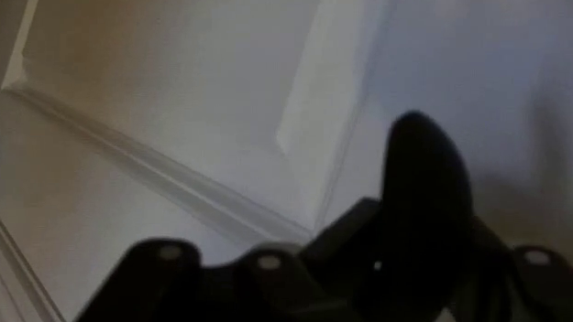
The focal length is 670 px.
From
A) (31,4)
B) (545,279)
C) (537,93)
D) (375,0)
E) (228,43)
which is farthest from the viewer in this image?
(31,4)

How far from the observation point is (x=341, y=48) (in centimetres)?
27.4

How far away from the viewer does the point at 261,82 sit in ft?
1.04

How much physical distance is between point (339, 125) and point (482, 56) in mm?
67

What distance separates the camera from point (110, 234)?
0.41 metres

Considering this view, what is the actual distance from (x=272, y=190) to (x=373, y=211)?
142mm

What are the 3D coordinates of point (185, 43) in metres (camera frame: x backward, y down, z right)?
(-0.398, -0.070, -0.060)

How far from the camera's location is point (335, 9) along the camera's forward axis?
0.28 metres

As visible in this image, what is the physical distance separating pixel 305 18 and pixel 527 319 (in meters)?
0.21

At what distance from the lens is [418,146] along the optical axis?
0.485ft

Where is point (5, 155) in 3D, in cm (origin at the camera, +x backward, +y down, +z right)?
(-68.2, -0.6, -28.5)

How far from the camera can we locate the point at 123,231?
1.296 feet

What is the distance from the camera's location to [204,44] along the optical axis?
0.38m

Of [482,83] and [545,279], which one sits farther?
[482,83]

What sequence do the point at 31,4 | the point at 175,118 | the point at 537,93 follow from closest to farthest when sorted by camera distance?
the point at 537,93
the point at 175,118
the point at 31,4

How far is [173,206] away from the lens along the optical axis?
1.162ft

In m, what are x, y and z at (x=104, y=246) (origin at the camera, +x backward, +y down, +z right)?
(-0.414, 0.053, -0.112)

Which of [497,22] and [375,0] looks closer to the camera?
[497,22]

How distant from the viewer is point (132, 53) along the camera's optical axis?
0.46 meters

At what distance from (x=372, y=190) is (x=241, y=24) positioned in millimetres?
144

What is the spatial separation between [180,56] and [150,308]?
1.000ft

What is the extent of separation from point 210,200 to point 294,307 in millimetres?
221

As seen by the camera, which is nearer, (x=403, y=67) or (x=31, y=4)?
(x=403, y=67)
